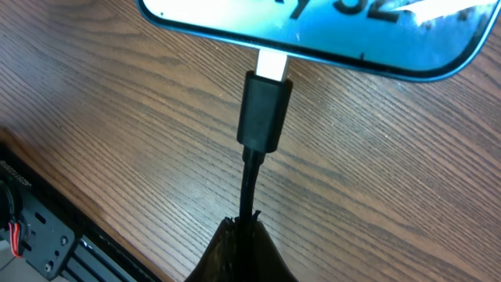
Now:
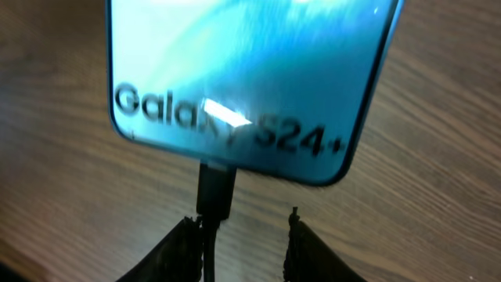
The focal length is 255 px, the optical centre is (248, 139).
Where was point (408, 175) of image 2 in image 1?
[487, 160]
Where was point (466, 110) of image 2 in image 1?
out of view
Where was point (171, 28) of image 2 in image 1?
out of view
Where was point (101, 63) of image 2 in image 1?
hidden
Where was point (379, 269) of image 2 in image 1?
[432, 256]
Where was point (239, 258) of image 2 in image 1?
[281, 224]
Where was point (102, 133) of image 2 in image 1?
[157, 84]
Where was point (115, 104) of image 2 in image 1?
moved
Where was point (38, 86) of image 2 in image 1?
[99, 33]
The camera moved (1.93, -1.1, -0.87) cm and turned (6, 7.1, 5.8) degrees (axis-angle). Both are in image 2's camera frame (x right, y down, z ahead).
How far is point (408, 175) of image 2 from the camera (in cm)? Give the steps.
Same point in image 1: (487, 160)
Lens distortion: small
Corrected for the turn = (487, 160) rotated by (-6, -7.1, -5.8) degrees = (437, 163)
Parallax in x = 437 - 408 = 29 px
Pixels from centre = 437 - 248 = 189 px
Depth = (focal length * move right - pixels from centre * move ahead) / parallax = (255 * 1.93 - 189 * (-0.87)) / 29 = (492.15 - (-164.43)) / 29 = 656.58 / 29 = 22.6 cm
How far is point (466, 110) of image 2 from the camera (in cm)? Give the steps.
Same point in image 1: out of view, so can't triangulate
Depth ~ 21.1 cm
